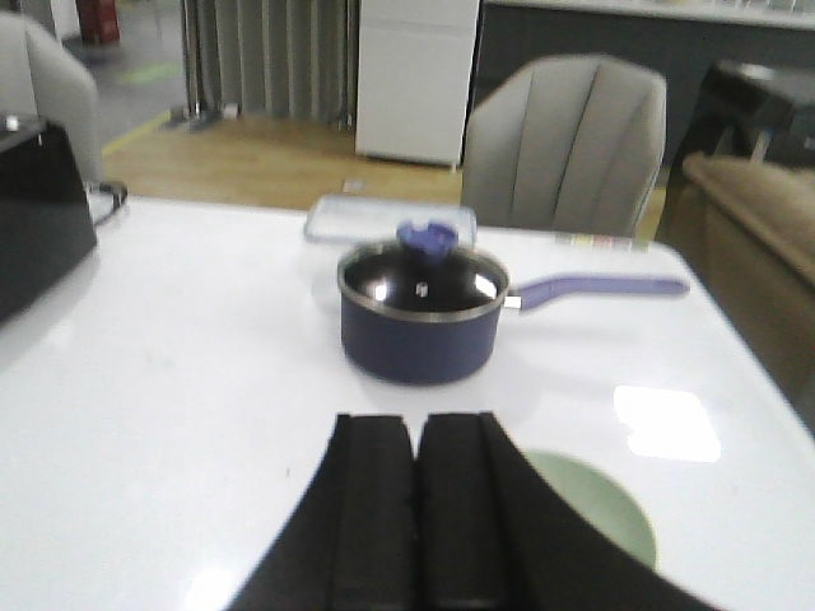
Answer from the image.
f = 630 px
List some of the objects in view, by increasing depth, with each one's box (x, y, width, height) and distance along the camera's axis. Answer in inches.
green plate: [523, 451, 134, 117]; 18.1 in
dark blue saucepan: [337, 223, 351, 161]; 22.5 in
black box: [0, 113, 97, 210]; 26.8 in
beige chair: [657, 153, 158, 280]; 56.4 in
beige chair: [0, 11, 103, 170]; 63.0 in
beige chair: [461, 55, 205, 182]; 63.1 in

